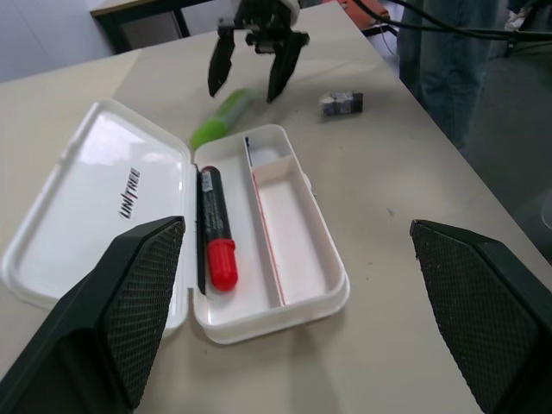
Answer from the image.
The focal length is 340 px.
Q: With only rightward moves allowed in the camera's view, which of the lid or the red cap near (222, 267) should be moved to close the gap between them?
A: The lid.
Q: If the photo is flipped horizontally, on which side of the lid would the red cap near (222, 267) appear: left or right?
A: Left.
